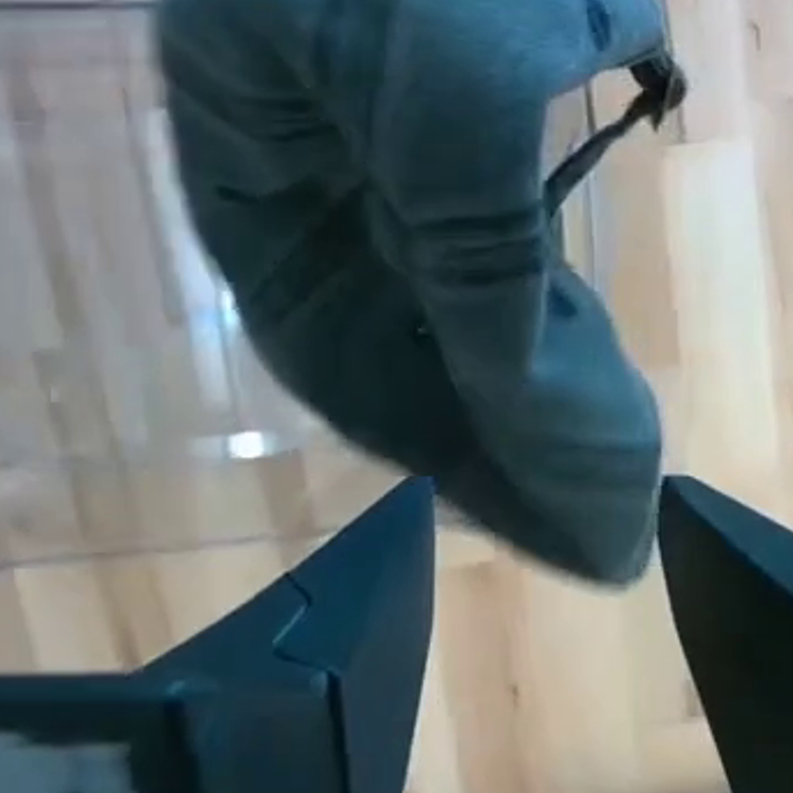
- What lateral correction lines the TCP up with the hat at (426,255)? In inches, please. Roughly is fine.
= 1 left
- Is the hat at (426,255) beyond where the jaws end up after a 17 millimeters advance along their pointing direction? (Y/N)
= Y.
